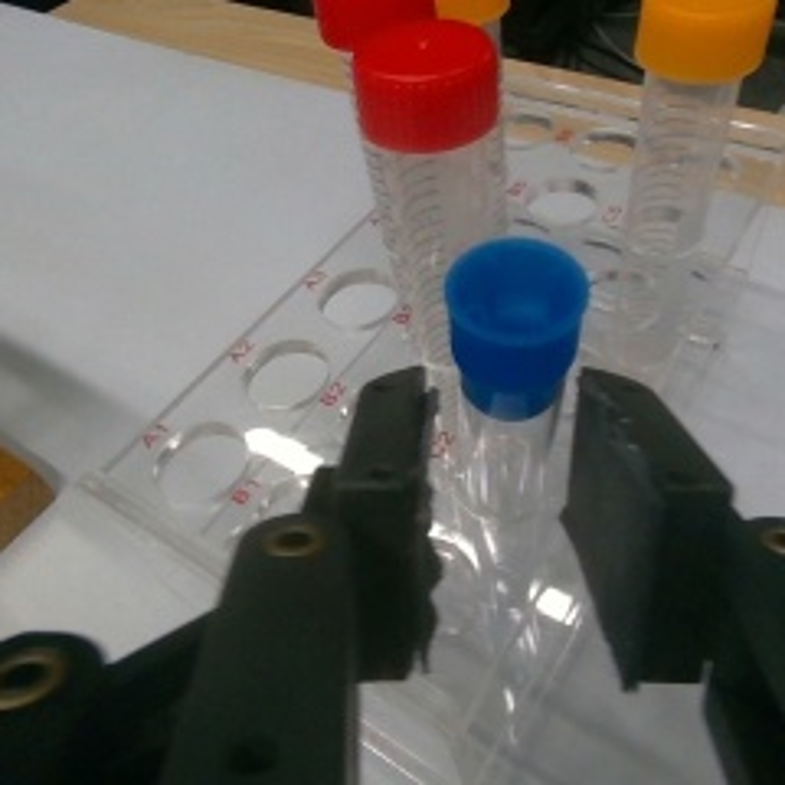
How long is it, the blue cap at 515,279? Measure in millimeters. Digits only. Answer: 18
